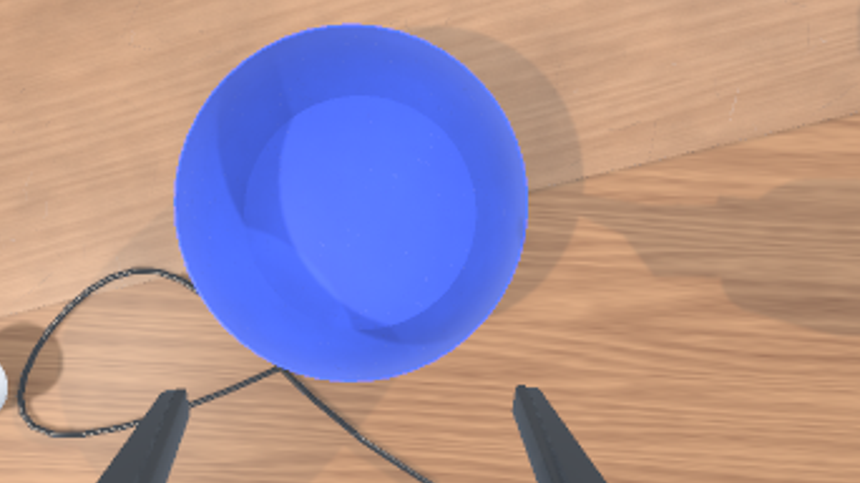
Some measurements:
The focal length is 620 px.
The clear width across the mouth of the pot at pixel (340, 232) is 162 millimeters.
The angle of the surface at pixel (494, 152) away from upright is 12°.
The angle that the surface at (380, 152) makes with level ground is 0°.
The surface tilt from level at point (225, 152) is 75°.
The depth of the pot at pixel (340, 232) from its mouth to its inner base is 66 millimeters.
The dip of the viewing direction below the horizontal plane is 88°.
